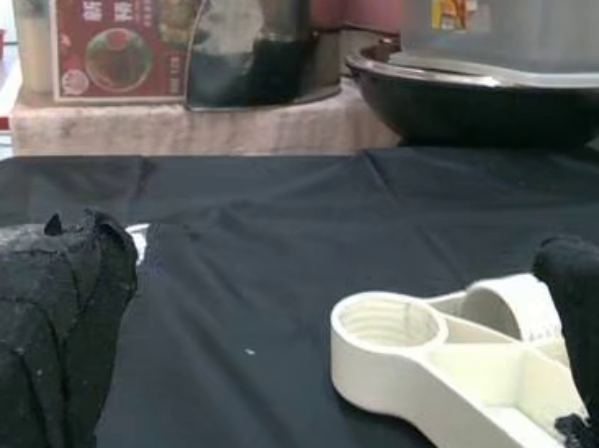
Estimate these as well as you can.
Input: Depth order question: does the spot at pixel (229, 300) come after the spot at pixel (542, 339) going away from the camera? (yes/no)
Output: Yes.
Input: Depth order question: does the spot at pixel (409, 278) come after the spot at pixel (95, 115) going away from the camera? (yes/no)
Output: No.
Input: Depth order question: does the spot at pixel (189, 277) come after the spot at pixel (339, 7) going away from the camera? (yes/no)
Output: No.
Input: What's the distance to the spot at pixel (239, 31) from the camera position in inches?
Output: 36.1 in.
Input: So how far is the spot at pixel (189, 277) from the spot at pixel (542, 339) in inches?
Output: 8.8 in.
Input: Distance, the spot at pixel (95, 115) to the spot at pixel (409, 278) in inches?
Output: 23.3 in.
